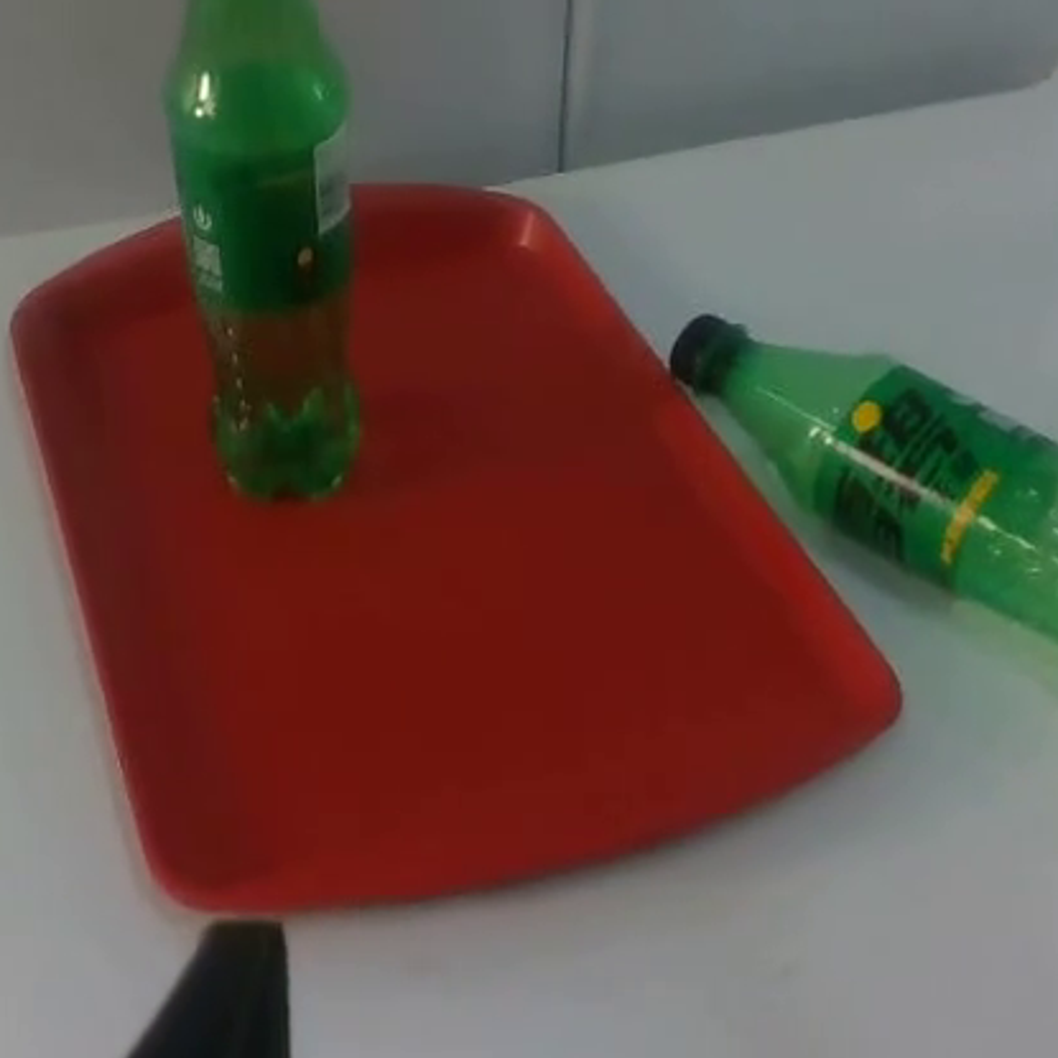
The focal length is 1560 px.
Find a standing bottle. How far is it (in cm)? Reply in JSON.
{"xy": [263, 240], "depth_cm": 52.0}
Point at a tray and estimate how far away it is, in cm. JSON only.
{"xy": [523, 694], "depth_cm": 53.7}
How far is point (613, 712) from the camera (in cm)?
53.0
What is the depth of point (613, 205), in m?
0.763
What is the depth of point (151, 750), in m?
0.520
